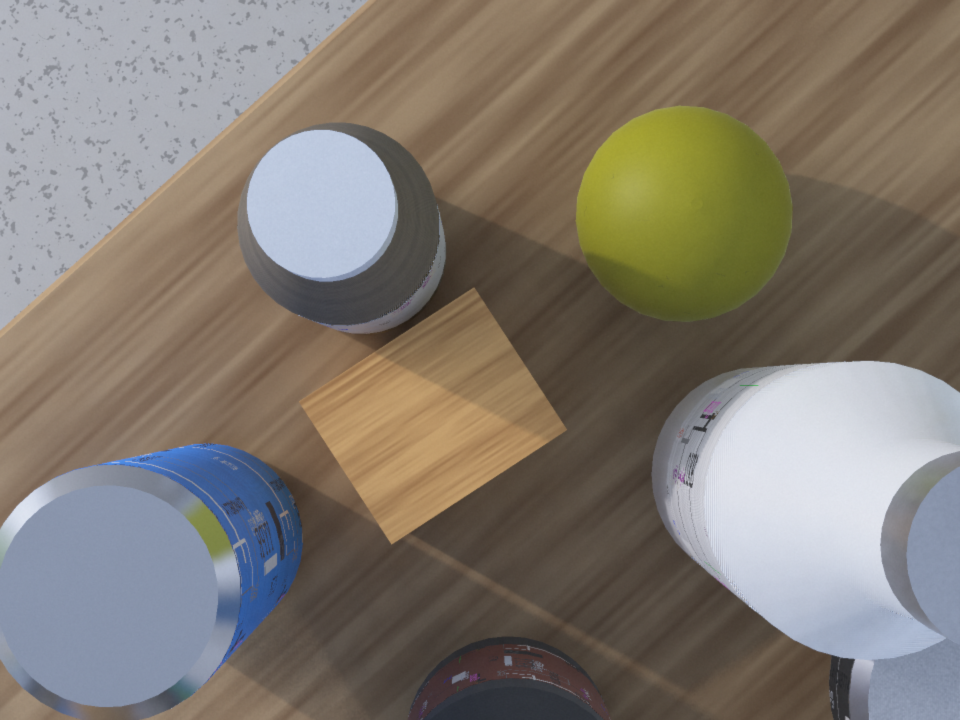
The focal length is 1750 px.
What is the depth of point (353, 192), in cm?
35.4
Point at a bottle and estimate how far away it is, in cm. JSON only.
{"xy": [343, 229], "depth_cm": 35.4}
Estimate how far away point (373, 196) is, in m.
0.354
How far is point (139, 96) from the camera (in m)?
1.290
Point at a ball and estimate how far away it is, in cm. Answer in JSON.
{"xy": [684, 214], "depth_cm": 43.4}
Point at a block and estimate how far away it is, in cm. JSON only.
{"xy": [432, 415], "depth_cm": 44.1}
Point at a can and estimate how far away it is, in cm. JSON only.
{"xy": [142, 577], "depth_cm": 35.5}
